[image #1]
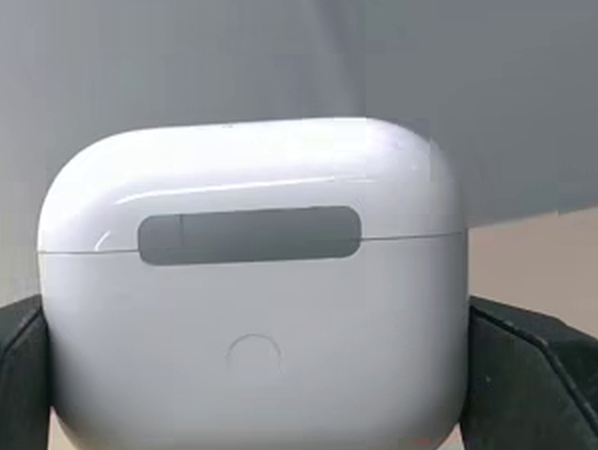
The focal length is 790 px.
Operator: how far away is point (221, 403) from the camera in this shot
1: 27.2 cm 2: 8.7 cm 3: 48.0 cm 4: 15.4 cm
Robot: 2
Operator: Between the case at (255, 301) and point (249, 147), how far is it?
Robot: 1.7 cm
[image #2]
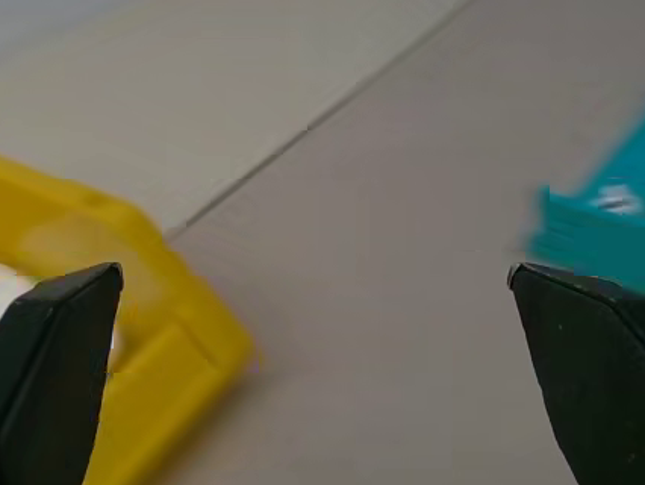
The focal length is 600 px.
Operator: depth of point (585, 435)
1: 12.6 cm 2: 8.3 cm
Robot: 2
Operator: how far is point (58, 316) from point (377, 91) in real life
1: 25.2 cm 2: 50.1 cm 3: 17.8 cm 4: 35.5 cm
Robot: 4
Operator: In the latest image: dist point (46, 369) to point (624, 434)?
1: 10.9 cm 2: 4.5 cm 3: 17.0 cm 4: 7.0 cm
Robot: 4
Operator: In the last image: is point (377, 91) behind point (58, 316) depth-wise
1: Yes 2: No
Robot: 1
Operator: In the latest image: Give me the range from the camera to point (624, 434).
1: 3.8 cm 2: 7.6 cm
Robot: 2
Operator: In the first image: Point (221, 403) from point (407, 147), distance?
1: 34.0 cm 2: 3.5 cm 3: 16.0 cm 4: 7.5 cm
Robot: 2
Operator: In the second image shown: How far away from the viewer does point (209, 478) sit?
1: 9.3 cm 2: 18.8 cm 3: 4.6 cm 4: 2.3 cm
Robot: 2
